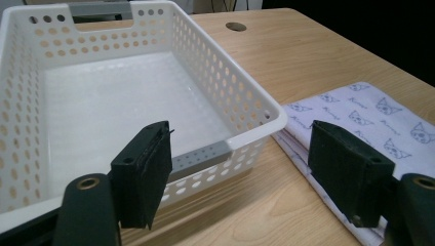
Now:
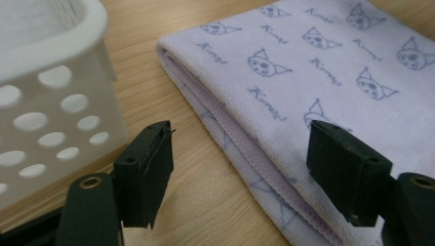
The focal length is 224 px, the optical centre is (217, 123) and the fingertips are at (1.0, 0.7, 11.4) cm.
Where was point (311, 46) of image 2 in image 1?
[354, 122]
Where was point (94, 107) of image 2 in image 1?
[248, 151]
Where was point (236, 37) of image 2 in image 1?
[310, 113]
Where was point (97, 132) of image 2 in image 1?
[239, 163]
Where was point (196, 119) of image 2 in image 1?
[287, 158]
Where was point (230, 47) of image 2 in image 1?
[308, 120]
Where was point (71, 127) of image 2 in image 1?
[235, 159]
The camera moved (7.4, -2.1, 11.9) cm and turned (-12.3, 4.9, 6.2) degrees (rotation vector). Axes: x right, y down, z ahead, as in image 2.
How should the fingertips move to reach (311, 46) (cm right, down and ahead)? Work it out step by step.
Same point in image 1: (354, 122)
Lens distortion: small, but there's too little parallax to triangulate reliably
Depth ≈ 16.8 cm
Right of the camera = (x - centre x) · depth / focal length = (311 - 217) · 16.8 / 224 = 7.0 cm
Down from the camera = (y - centre y) · depth / focal length = (46 - 123) · 16.8 / 224 = -5.8 cm
From the fingertips = (right, down, depth) - fingertips = (7.0, -5.8, 16.8) - (1.0, 0.7, 11.4) = (6.0, -6.5, 5.4) cm
Between the fingers? no
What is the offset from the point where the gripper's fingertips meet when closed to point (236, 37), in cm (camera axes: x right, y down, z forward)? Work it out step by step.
Same point in image 1: (310, 113)
Lens distortion: small
With the camera's turn undone = (310, 113) rotated by (12.3, -4.9, -6.2) degrees = (287, 56)
Parallax in x = 287 - 236 = 51 px
Pixels from centre = 287 - 217 = 70 px
Depth = (focal length · move right - pixels from centre · move ahead) / parallax = (224 · 7.4 - 70 · 11.9) / 51 = (1657.6 - 833) / 51 = 824.6 / 51 = 16.2 cm
Right of the camera = (x - centre x) · depth / focal length = (236 - 217) · 16.2 / 224 = 1.4 cm
Down from the camera = (y - centre y) · depth / focal length = (37 - 123) · 16.2 / 224 = -6.2 cm
From the fingertips = (right, down, depth) - fingertips = (1.4, -6.2, 16.2) - (1.0, 0.7, 11.4) = (0.4, -6.9, 4.8) cm
Between the fingers? no
